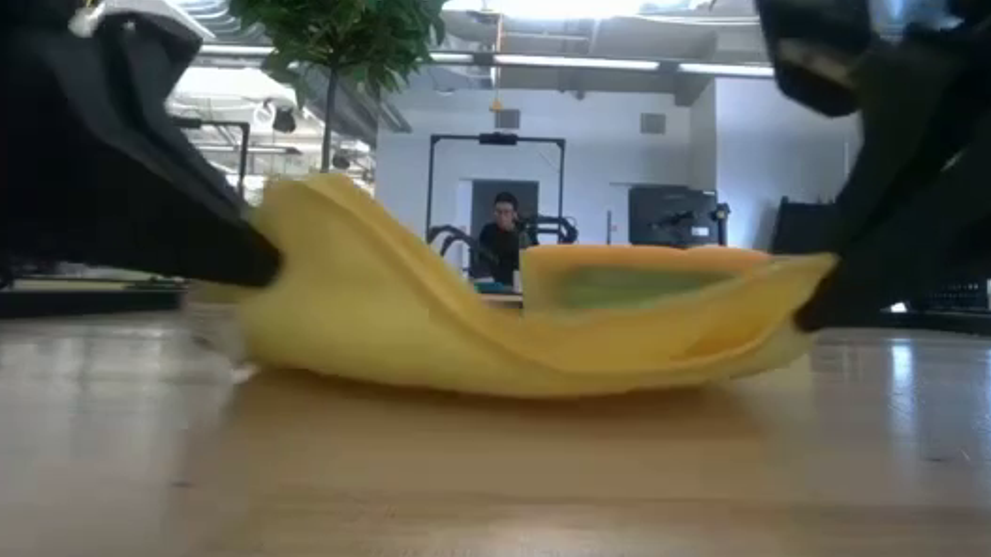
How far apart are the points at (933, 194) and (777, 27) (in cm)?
9.9
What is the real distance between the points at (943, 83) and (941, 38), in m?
0.015
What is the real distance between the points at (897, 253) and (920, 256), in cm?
0.7
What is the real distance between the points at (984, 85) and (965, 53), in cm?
1.1
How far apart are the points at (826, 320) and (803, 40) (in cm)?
11.1
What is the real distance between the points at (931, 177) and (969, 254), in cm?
2.7
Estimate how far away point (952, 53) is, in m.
0.177
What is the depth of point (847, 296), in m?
0.172
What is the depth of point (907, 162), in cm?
17.4
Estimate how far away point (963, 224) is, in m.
0.158
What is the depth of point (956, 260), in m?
0.175
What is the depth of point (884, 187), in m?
0.173
